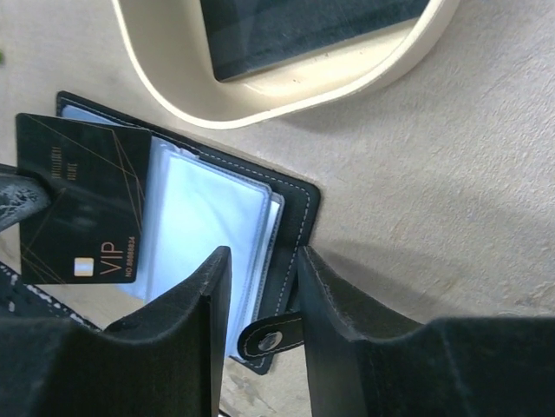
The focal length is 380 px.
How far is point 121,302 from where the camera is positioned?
23.5 cm

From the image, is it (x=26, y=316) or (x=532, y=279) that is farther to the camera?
(x=26, y=316)

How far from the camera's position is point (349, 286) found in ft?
0.334

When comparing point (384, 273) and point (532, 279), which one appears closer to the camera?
point (532, 279)

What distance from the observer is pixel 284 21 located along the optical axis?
0.132 meters

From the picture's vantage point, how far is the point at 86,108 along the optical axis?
0.195 m

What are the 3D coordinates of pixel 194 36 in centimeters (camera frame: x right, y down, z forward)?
(-3.3, -6.8, 14.8)

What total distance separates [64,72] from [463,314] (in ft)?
0.742

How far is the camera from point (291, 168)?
15.6cm

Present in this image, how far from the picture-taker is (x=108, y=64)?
0.186m

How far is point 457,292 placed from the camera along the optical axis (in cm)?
13.8

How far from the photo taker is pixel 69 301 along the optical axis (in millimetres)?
264

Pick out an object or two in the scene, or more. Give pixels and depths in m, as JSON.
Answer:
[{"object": "black VIP card", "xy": [80, 200], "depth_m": 0.172}]

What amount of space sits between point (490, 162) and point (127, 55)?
0.534 ft

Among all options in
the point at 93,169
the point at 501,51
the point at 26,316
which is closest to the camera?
the point at 501,51

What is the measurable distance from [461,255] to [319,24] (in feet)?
0.308

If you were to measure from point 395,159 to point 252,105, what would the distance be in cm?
6.0

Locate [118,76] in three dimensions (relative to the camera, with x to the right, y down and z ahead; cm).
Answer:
(-7.9, -6.5, 18.5)
